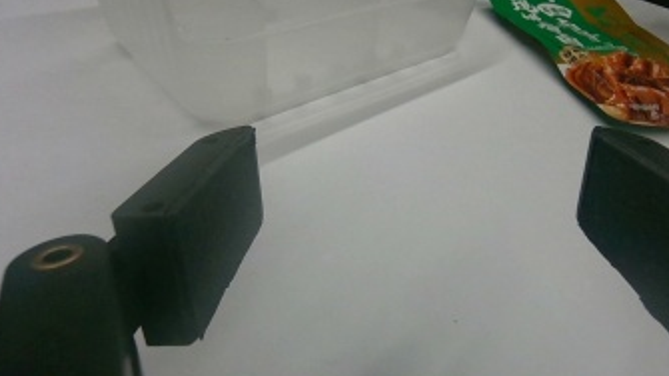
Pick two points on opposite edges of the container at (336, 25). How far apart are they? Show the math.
Physical size ≈ 23.0 cm
Edge pixels: (108, 23), (466, 23)
Apparent size = 466 − 108 = 358 px
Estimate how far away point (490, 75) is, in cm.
31.9
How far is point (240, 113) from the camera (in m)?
0.220
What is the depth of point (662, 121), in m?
0.286
